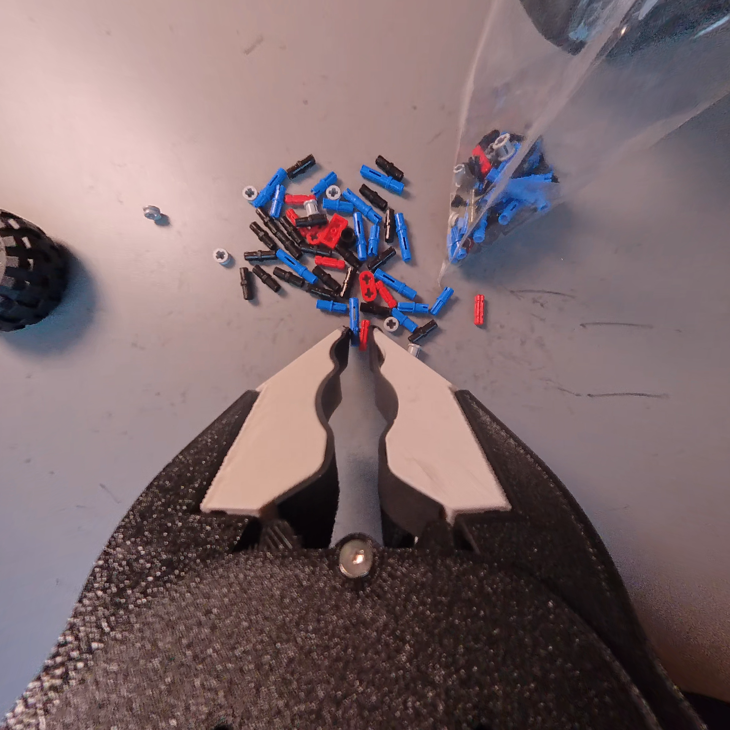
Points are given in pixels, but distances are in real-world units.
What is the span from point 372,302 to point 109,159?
0.156 metres

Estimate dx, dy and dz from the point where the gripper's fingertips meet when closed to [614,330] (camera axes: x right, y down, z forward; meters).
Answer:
(0.132, -0.004, 0.009)

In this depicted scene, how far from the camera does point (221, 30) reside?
16.2 centimetres

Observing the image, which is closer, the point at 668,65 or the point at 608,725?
the point at 608,725

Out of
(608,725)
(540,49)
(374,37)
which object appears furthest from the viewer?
(374,37)

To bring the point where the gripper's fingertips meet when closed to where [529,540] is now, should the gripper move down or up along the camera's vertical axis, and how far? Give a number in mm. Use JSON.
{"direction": "down", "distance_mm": 48}

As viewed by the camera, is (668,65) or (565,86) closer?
(668,65)

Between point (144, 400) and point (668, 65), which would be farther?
point (144, 400)

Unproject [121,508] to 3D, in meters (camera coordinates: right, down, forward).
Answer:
(-0.124, 0.073, 0.155)

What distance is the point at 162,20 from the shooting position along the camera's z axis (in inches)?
6.35

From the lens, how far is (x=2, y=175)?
0.158m

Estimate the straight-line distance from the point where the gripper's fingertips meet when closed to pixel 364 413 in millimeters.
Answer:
40

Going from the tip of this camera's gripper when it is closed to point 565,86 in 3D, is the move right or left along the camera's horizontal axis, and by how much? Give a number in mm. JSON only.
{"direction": "right", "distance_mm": 74}

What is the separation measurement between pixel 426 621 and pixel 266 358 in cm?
13.6

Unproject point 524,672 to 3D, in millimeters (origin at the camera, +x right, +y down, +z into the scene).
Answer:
(21, 41, 41)

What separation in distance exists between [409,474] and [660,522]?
0.584 feet

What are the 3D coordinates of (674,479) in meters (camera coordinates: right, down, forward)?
(0.162, 0.060, 0.160)

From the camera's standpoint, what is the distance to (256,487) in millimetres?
68

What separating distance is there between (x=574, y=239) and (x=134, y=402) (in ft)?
0.804

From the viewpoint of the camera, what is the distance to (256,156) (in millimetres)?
161

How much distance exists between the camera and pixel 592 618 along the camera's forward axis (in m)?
0.049

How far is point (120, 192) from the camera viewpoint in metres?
0.159

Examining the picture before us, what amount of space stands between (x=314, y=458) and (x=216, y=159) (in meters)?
0.170

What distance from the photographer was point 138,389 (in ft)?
0.516

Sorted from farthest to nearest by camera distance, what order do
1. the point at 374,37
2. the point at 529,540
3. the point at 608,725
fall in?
the point at 374,37 → the point at 529,540 → the point at 608,725

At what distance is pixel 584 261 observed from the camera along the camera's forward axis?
163 mm

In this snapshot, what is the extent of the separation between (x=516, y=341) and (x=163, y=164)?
207 mm
